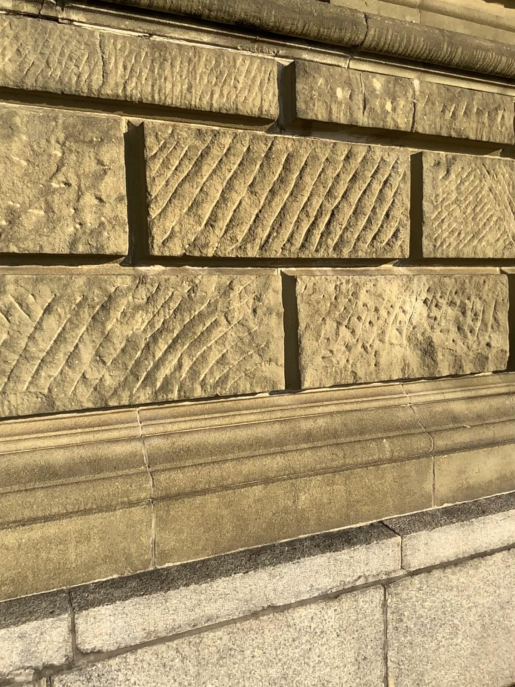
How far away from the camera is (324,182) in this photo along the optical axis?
85.8 inches

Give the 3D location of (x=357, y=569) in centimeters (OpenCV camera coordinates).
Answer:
(36, 84, 205)

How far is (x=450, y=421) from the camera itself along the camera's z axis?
8.10 ft

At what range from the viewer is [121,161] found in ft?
6.06

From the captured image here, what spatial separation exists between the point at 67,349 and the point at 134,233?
0.46 m

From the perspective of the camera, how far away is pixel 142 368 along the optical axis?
6.36ft

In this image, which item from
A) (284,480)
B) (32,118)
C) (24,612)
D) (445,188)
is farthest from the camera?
(445,188)

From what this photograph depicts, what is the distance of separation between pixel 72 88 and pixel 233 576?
165 centimetres

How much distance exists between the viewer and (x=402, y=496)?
2305 mm

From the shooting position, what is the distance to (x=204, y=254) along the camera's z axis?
202 cm

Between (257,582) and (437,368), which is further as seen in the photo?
(437,368)

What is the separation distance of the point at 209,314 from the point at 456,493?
1.32 meters

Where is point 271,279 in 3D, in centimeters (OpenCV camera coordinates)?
(5, -21, 211)

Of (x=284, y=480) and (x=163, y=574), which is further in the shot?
(x=284, y=480)

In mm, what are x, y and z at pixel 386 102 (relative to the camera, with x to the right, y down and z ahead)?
(515, -927, 2258)

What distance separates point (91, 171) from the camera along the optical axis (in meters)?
1.81

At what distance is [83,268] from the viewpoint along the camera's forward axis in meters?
1.85

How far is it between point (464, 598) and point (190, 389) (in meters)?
1.40

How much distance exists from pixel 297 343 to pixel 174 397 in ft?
1.72

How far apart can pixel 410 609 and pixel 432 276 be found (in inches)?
52.8

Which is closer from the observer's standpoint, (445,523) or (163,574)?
(163,574)

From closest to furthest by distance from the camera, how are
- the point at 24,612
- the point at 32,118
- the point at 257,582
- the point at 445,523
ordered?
the point at 24,612 < the point at 32,118 < the point at 257,582 < the point at 445,523

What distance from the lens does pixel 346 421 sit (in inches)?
90.4
